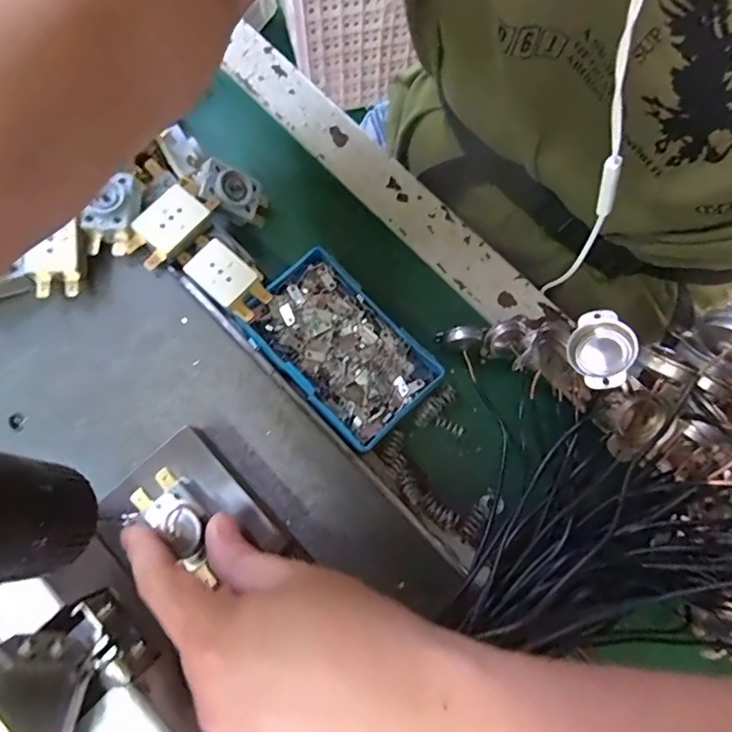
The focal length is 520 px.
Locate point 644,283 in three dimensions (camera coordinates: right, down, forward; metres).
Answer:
(0.198, -0.059, 0.366)

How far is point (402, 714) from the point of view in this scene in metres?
0.161

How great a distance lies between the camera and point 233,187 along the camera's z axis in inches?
12.79

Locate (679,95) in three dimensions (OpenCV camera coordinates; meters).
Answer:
(0.126, -0.109, 0.207)

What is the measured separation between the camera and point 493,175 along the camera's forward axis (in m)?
0.359

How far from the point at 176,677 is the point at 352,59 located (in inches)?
43.36

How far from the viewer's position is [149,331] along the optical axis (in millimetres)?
303

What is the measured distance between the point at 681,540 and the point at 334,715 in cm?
17.7

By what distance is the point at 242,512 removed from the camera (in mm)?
261

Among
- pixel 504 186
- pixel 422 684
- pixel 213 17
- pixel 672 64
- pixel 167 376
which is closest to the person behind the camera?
pixel 422 684

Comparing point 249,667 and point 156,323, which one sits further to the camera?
point 156,323

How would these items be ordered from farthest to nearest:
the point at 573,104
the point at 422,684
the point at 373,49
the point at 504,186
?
the point at 373,49
the point at 504,186
the point at 573,104
the point at 422,684

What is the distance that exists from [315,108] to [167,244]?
152 mm

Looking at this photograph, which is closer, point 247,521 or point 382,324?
point 247,521

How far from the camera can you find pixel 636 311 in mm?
375

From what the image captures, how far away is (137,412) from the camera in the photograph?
0.292 metres

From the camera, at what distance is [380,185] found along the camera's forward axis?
359mm

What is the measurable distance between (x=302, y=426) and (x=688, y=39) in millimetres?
242

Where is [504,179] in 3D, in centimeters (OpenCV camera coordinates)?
(9.6, -12.9, 35.8)

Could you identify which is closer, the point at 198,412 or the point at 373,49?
the point at 198,412

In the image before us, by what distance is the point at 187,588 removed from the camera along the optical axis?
7.94 inches

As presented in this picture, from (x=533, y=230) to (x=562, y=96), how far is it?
10.1cm

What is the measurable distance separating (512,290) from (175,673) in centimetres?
28.3
